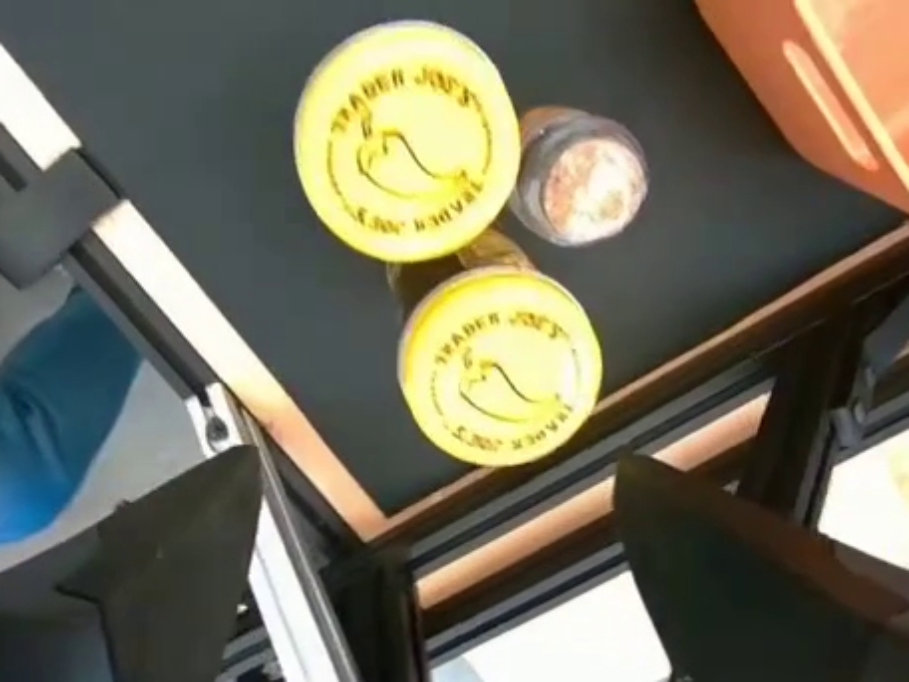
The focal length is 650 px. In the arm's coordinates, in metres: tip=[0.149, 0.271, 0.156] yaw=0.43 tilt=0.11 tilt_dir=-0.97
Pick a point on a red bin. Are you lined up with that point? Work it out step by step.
Red bin: at (890, 90)
Going straight down, the gripper lands at: (423, 343)
Error right in the picture: about 0.174 m
Error up in the picture: about 0.050 m
Picture right, in the arm's axes = (cos(yaw), sin(yaw)) = (cos(0.43), sin(0.43)) = (0.909, 0.417)
Picture up, in the arm's axes = (-sin(yaw), cos(yaw)) = (-0.417, 0.909)
Move = error right * picture right + error up * picture up = 0.174 * (0.909, 0.417) + 0.050 * (-0.417, 0.909) = (0.137, 0.118) m
New position = tip + move = (0.149, 0.271) + (0.137, 0.118) = (0.286, 0.389) m
Length of the move = sqrt(0.137^2 + 0.118^2) = 0.181 m
Lined up (within 0.02 m)? 0.181 >= 0.02, so no
